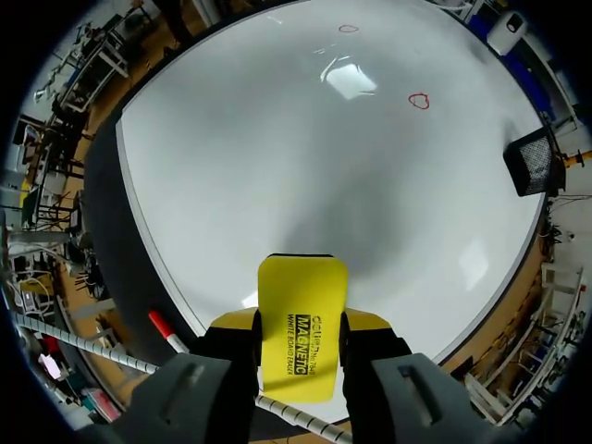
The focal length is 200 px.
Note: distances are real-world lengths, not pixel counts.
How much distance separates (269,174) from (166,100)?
205 millimetres

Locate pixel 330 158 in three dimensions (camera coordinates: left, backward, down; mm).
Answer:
(-26, -163, -59)

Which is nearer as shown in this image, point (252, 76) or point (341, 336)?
point (341, 336)

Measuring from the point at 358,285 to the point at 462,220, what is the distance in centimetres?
13.3

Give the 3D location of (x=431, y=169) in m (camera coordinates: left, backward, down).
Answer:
(-0.130, -0.156, -0.056)

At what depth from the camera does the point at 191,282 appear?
168 mm

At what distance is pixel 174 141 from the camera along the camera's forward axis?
0.573 ft

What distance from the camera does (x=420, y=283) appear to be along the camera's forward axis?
154 mm

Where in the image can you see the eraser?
[302,326]

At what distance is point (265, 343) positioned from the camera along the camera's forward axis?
0.089 meters

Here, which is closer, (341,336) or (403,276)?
(341,336)

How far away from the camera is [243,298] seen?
16.4 centimetres

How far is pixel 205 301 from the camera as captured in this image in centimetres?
16.6

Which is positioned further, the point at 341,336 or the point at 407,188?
the point at 407,188

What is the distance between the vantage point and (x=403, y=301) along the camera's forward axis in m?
0.155

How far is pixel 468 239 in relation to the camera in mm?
151

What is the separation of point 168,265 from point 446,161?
31.4 centimetres

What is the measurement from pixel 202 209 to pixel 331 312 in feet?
0.482
